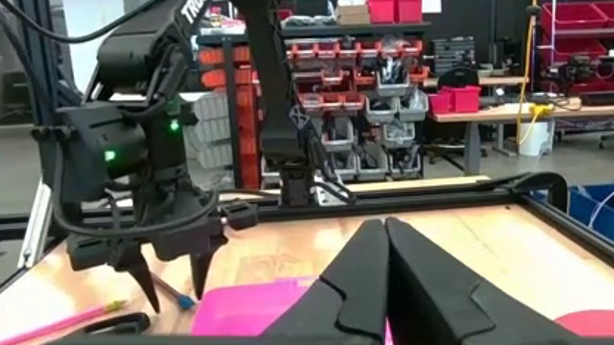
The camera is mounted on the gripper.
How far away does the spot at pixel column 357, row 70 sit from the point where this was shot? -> About 235.9 centimetres
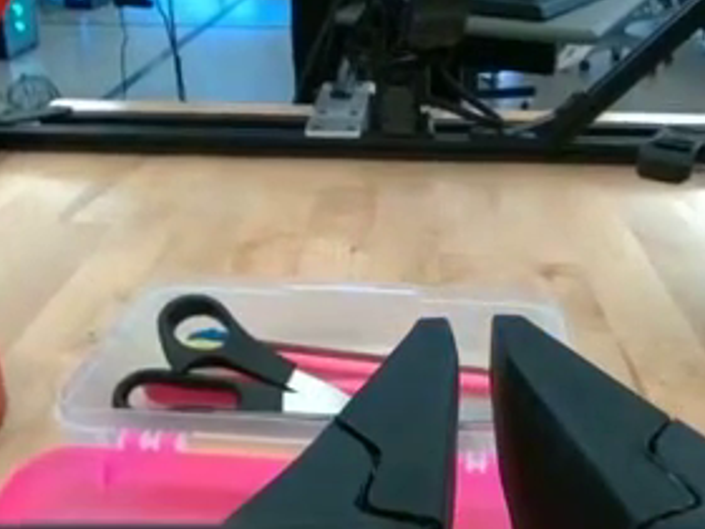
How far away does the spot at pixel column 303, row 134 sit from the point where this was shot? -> About 74.0 centimetres
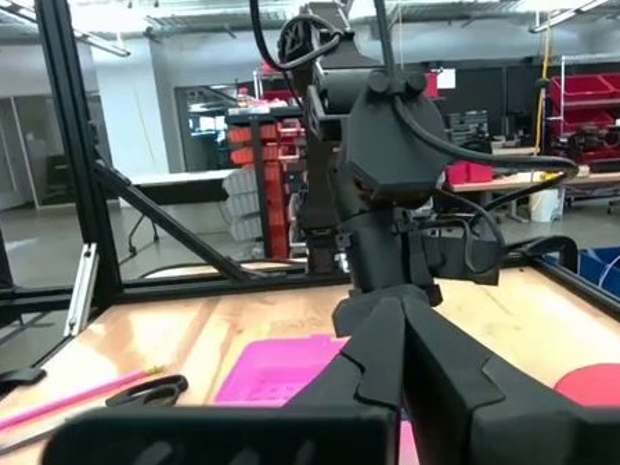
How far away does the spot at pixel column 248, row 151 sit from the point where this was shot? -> About 286.5 centimetres
